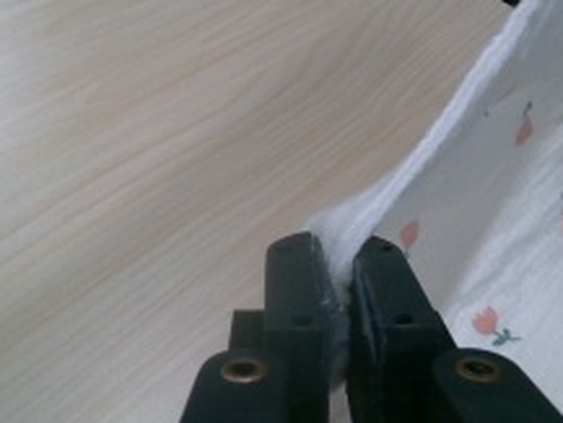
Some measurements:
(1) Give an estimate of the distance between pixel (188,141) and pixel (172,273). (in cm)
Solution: 9.4 cm.
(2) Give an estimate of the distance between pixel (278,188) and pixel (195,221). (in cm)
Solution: 5.5 cm.
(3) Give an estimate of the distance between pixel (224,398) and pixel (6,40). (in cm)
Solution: 36.2 cm.
